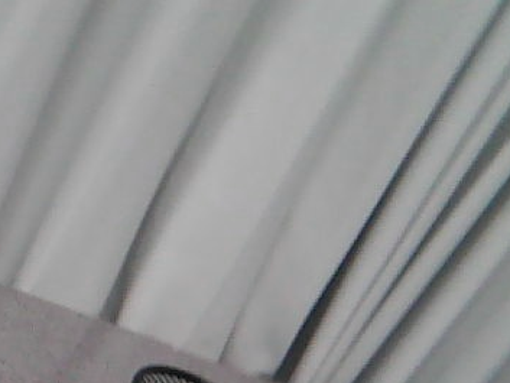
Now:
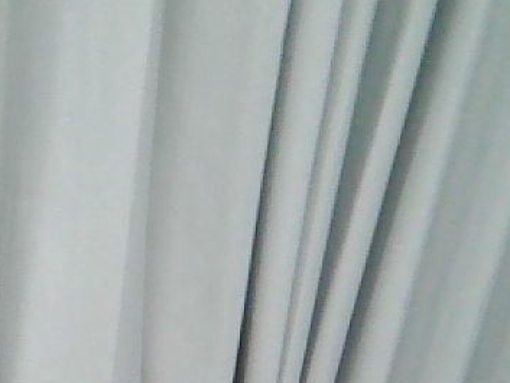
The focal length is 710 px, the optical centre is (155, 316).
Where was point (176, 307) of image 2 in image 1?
[334, 156]
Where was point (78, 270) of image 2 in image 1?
[285, 83]
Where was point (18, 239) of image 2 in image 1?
[248, 41]
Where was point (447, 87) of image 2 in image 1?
out of view
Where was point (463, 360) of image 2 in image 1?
out of view
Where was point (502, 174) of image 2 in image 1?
out of view
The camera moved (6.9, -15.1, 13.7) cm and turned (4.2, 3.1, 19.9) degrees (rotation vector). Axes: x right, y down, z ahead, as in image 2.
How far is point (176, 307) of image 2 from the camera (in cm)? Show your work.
Same point in image 1: (334, 156)
Lens distortion: small
Without the rotation = (334, 156) rotated by (-4.2, -3.1, -19.9) degrees = (238, 167)
Parallax in y = 167 − 307 = -140 px
Pixels from centre = 167 − 316 = -149 px
Depth = (focal length × move down − pixels from centre × move ahead) ÷ parallax = (710 × (-15.1) − (-149) × 13.7) ÷ (-140) = (-10721 − (-2041.3)) ÷ (-140) = -8679.7 ÷ (-140) = 62.0 cm
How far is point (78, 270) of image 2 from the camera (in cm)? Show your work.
Same point in image 1: (285, 83)
Lens distortion: small
Without the rotation = (285, 83) rotated by (-4.2, -3.1, -19.9) degrees = (168, 117)
Parallax in y = 117 − 270 = -153 px
Pixels from centre = 117 − 316 = -199 px
Depth = (focal length × move down − pixels from centre × move ahead) ÷ parallax = (710 × (-15.1) − (-199) × 13.7) ÷ (-153) = (-10721 − (-2726.3)) ÷ (-153) = -7994.7 ÷ (-153) = 52.3 cm
